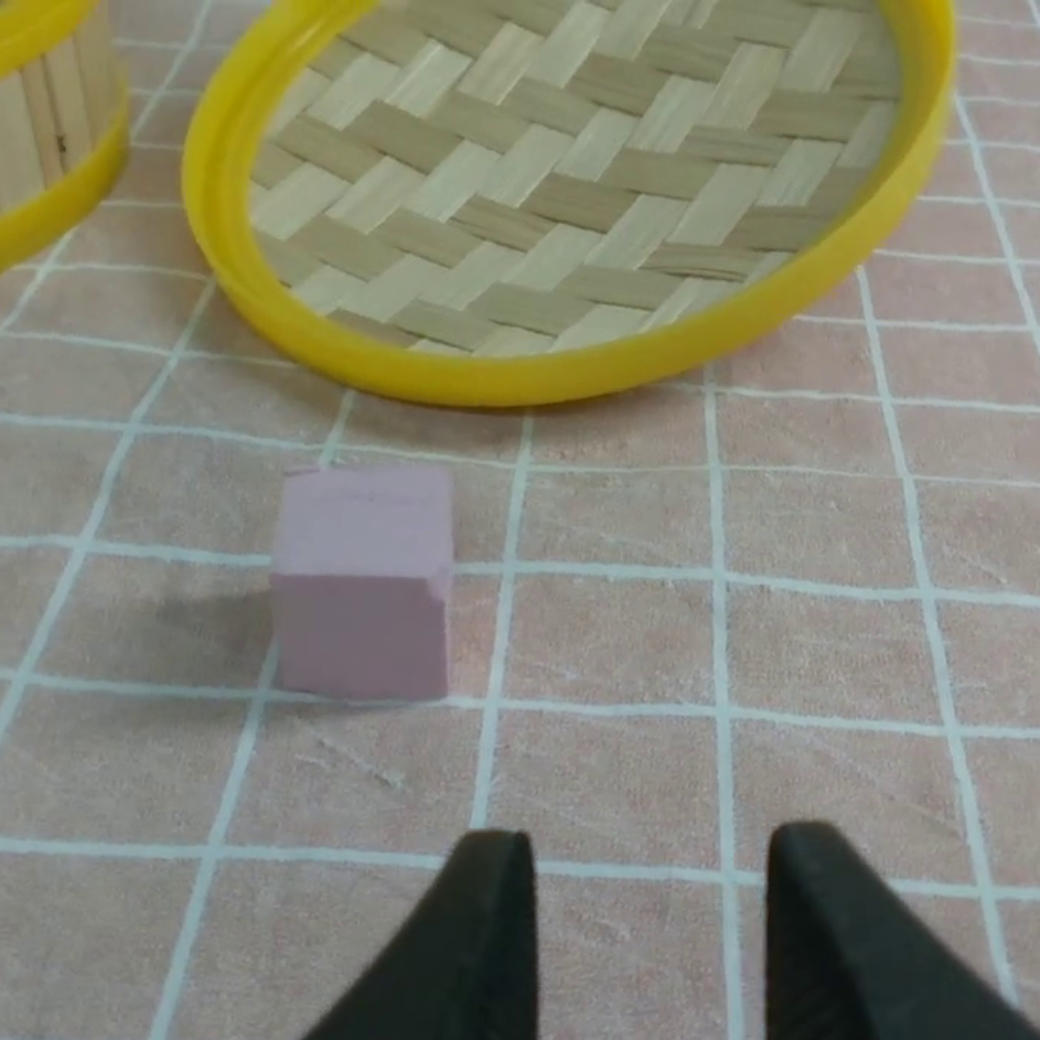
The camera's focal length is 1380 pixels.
### How far away does the shallow yellow-rimmed tray near 533,195 sit from the point where this was shot?
approx. 16.5 in

### How wide does the pink cube near 363,542 measure?
approx. 1.4 in

### Say how far the pink cube near 363,542 is from the shallow yellow-rimmed tray near 533,195.
approx. 7.3 in

